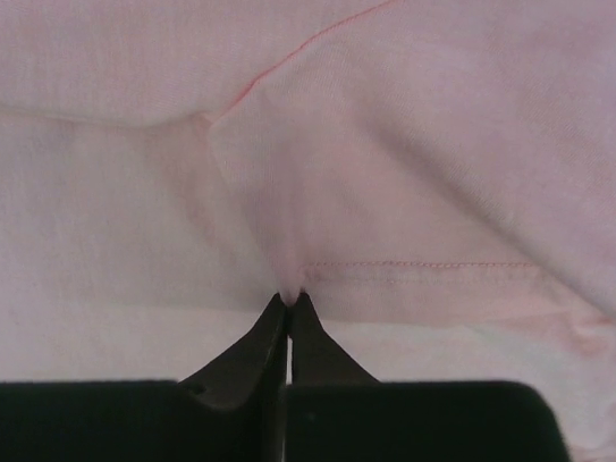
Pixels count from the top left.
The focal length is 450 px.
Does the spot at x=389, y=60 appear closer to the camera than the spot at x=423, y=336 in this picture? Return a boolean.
True

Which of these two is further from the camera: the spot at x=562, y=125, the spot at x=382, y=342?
The spot at x=382, y=342.

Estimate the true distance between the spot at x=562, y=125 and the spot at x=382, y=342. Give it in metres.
0.089 m.

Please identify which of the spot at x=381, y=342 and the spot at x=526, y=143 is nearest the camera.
The spot at x=526, y=143.

